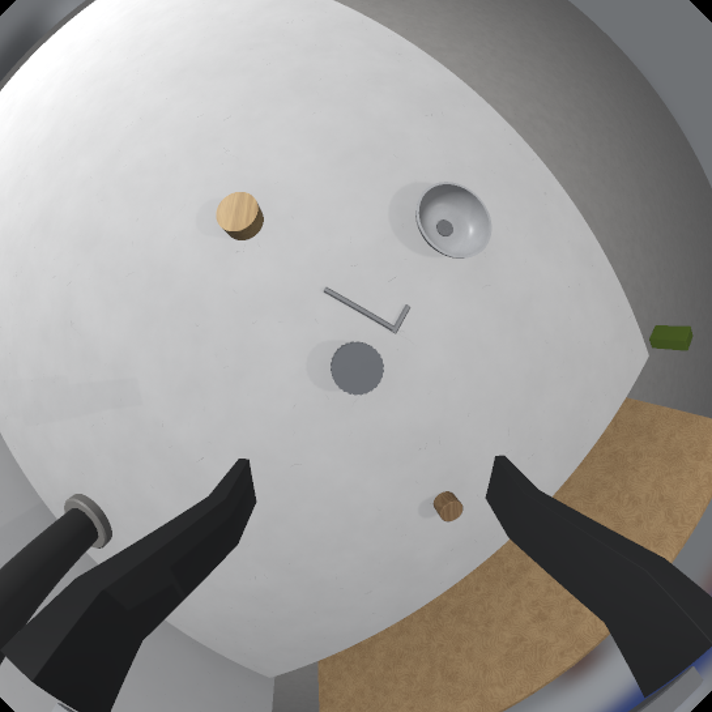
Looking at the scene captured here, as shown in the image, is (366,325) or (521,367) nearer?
(366,325)

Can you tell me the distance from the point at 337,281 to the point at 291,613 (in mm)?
467

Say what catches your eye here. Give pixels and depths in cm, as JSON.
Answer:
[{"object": "bowl", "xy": [460, 217], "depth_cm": 31.1}, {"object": "cap", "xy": [357, 367], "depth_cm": 28.9}, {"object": "hex key", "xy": [370, 314], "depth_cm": 30.8}, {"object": "cylinder", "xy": [448, 506], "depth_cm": 31.2}]

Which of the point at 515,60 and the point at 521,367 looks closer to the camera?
the point at 521,367

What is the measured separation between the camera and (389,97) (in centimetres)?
29.4

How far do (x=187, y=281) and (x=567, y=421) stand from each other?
516mm

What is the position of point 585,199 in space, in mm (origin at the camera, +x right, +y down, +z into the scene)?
(1203, -818, 1128)

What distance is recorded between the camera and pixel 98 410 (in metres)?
0.286

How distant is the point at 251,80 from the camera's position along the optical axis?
27.2cm

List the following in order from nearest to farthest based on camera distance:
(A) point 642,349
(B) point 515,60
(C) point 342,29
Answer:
(C) point 342,29
(A) point 642,349
(B) point 515,60

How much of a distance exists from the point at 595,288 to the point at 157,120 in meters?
0.661

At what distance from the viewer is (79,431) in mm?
283

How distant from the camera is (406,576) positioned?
0.346m

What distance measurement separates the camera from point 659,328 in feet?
3.936

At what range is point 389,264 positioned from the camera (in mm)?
311

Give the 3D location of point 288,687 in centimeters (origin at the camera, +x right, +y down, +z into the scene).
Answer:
(-47.2, 235.3, 119.3)

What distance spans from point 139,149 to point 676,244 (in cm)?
289.5

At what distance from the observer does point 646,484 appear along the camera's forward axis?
334mm
